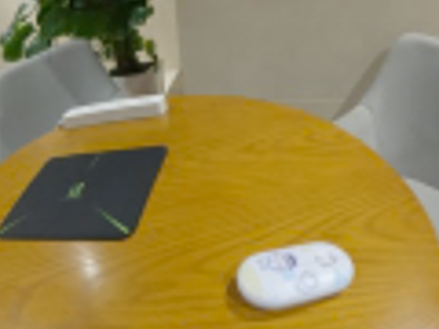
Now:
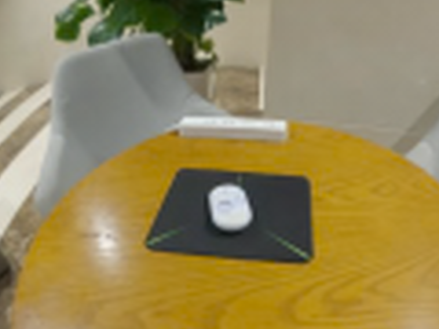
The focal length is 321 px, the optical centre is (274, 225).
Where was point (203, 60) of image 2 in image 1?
[145, 62]
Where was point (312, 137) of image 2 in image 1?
[196, 106]
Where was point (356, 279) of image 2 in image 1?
[181, 254]
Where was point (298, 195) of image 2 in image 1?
[148, 166]
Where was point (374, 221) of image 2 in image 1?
[233, 182]
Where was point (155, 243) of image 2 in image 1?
[4, 231]
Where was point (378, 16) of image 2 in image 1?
out of view
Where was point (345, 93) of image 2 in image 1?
[268, 65]
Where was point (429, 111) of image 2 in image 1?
[369, 74]
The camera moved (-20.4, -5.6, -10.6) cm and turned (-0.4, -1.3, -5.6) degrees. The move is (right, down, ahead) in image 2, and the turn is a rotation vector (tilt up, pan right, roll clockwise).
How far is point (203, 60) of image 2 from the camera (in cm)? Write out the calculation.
In image 1: (145, 62)
Lens distortion: too large to triangulate
Depth by eye ≈ 179.0 cm
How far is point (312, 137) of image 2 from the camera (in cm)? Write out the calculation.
In image 1: (196, 106)
Lens distortion: too large to triangulate
Depth by eye ≈ 70.5 cm
